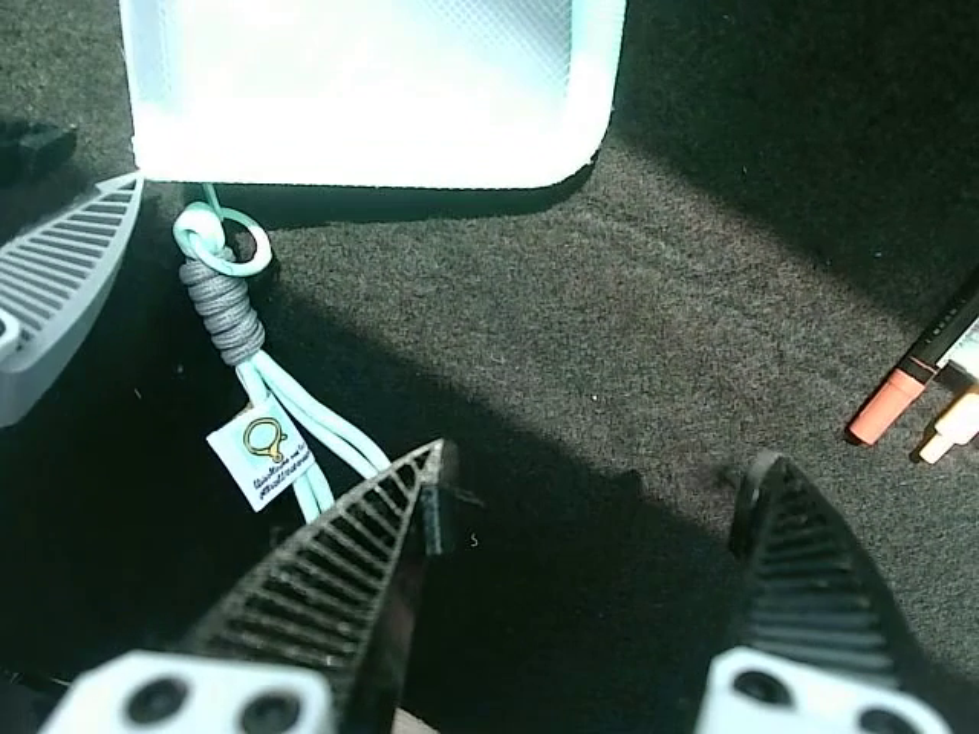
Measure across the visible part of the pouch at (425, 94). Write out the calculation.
True span ≈ 13.8 cm
Edges: (130, 94), (612, 94)
Span in the image = 612 - 130 = 482 px
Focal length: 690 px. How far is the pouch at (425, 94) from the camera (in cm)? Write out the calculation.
Depth = focal length · true span / span in the image = 690 · 13.8 / 482 = 19.8 cm
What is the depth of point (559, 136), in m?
0.20
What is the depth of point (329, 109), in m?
0.20
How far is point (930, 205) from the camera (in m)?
0.21
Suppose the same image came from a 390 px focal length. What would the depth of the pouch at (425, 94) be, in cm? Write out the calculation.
Depth = focal length · true span / span in the image = 390 · 13.8 / 482 = 11.2 cm
